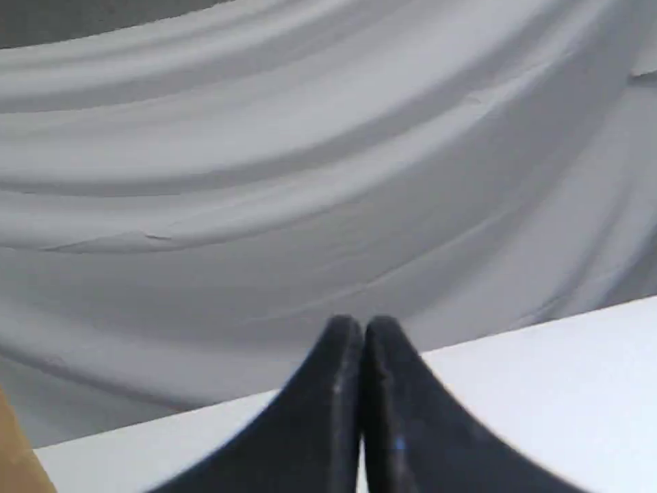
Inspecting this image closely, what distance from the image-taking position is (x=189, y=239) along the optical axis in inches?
47.34

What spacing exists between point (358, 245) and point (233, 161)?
29.6 cm

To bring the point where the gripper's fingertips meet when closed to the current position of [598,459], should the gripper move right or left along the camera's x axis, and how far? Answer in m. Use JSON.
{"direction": "right", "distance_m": 0.201}

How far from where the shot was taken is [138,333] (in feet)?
4.19

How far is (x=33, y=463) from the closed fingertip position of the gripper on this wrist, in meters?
0.31

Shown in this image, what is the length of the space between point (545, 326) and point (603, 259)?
28.63 inches

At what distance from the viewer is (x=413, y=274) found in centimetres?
128.8

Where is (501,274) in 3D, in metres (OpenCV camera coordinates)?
(0.370, 0.061, 1.321)

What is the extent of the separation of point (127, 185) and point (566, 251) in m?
0.90

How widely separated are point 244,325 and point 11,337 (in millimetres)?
439

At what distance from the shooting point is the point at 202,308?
126.3 centimetres

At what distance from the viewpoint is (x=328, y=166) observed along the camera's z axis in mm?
1194

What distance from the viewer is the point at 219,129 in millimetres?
1166

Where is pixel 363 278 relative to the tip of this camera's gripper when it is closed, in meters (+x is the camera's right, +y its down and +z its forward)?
(0.066, 0.043, 1.157)

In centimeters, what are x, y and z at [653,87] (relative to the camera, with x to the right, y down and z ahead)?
(66.5, -32.5, 123.5)

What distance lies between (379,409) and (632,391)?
0.54 meters

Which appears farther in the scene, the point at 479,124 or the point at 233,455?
the point at 479,124

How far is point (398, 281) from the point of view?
1.29 metres

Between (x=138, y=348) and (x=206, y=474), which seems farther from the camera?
(x=138, y=348)

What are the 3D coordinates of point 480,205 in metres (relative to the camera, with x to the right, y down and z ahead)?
(0.308, -0.082, 1.250)

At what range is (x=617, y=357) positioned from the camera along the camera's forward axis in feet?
1.97

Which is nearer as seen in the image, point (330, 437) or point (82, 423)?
point (330, 437)

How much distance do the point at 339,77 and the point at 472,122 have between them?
0.27m

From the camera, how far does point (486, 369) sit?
0.66m

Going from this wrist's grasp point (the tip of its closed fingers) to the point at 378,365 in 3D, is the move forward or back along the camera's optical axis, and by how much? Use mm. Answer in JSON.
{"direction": "back", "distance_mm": 27}
